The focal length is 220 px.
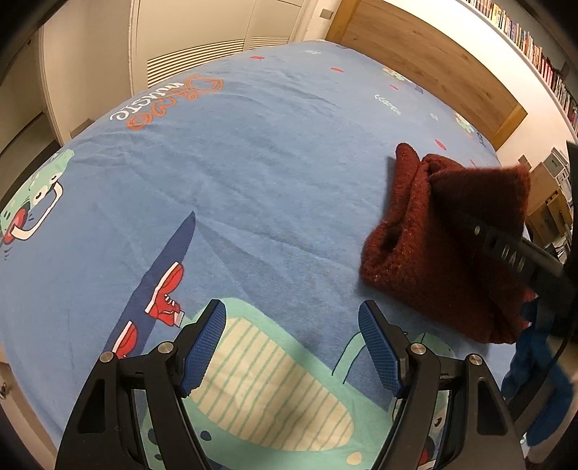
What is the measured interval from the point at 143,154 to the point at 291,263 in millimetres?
217

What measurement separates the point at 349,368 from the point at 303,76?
1.907ft

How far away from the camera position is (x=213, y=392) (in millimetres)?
129

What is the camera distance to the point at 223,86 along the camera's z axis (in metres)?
0.324

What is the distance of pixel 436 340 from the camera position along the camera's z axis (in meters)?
0.178

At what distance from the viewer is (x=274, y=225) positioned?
0.206 meters

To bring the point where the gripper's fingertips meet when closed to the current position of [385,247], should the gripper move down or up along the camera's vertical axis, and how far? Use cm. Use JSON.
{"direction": "up", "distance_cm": 3.1}

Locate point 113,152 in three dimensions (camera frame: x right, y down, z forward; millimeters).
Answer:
(-228, -118, 205)

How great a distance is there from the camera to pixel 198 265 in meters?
0.173

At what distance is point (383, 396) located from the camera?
0.488 ft

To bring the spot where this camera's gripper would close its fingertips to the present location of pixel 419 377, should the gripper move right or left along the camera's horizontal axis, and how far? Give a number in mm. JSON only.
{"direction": "right", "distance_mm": 45}

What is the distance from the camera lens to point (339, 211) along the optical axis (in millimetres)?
233

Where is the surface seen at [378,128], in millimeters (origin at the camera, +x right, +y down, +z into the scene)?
(176, -229, 382)

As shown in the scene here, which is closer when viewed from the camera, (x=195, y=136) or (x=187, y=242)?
(x=187, y=242)

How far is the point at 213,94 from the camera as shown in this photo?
30.4cm

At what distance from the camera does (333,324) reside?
0.173 m

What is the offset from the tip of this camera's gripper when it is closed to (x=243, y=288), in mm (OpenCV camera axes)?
(-36, 1, 43)

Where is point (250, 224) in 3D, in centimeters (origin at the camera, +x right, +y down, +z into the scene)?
(-3.6, -1.7, 20.1)

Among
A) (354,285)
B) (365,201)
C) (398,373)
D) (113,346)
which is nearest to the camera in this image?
(398,373)

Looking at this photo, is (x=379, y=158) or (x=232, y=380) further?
(x=379, y=158)

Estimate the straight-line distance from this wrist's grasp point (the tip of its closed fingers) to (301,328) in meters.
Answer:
0.049

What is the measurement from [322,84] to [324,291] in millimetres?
496

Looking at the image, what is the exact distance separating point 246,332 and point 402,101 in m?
0.833

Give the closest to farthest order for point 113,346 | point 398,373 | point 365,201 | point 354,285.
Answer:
point 398,373
point 113,346
point 354,285
point 365,201

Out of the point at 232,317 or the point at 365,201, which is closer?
the point at 232,317

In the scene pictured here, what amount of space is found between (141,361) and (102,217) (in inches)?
7.16

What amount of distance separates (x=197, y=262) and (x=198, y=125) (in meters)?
0.198
